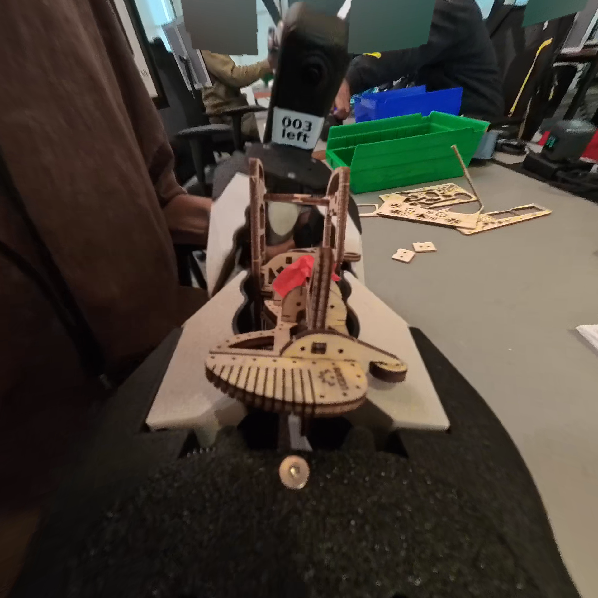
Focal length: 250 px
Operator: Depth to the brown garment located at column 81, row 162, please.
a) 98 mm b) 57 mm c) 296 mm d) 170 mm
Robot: d)
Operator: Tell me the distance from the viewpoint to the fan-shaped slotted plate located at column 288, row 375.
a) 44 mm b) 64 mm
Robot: b)
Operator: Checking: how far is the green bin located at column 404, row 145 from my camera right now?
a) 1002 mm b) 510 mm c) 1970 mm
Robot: b)
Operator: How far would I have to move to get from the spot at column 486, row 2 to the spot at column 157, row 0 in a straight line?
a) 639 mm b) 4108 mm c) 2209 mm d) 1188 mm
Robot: b)
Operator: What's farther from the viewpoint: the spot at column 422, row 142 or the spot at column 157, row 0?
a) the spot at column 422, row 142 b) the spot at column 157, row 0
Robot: b)
